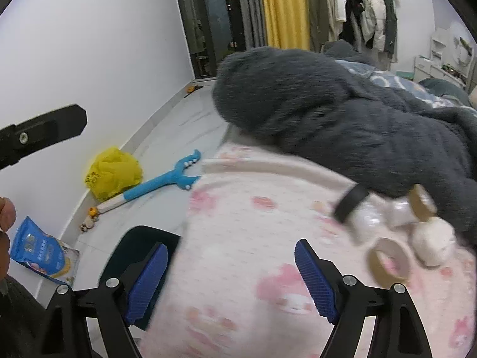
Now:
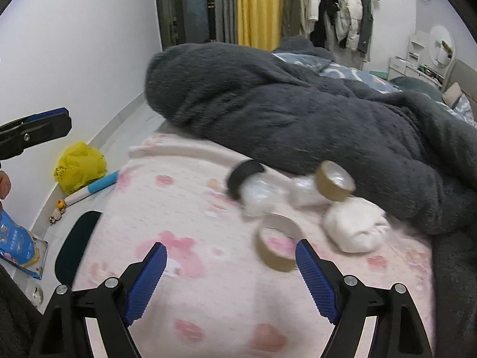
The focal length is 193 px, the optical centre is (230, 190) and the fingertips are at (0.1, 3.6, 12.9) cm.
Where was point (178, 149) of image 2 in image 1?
[269, 166]
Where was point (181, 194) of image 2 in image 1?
[289, 219]
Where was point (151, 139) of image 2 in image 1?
[230, 152]
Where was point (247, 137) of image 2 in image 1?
[344, 156]
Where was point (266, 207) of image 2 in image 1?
[375, 231]
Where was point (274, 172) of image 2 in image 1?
[374, 195]
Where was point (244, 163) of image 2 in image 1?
[354, 188]
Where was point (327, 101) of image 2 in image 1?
[404, 121]
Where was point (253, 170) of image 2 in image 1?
[362, 195]
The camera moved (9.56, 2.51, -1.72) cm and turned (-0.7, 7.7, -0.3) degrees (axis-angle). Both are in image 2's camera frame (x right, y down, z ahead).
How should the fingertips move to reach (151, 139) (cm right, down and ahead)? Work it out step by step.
Match in image 1: (230, 152)
Lens distortion: too large to triangulate
Depth by eye ≈ 30.1 cm
Right of the camera ≈ -13.4 cm
Down from the camera ≈ -8.5 cm
From the fingertips = (right, down, depth) - fingertips = (-13.4, -8.5, 30.1) - (0.1, 3.6, 12.9) = (-13.5, -12.1, 17.2) cm
If I closed now, would that point be between the fingertips? no
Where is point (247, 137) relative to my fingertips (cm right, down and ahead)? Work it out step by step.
Match in image 1: (344, 156)
Lens distortion: too large to triangulate
Depth by eye ≈ 25.3 cm
Right of the camera ≈ 2.4 cm
Down from the camera ≈ -7.1 cm
From the fingertips = (right, down, depth) - fingertips = (2.4, -7.1, 25.3) - (0.1, 3.6, 12.9) = (2.3, -10.7, 12.4) cm
If I closed now, would that point be between the fingertips? no
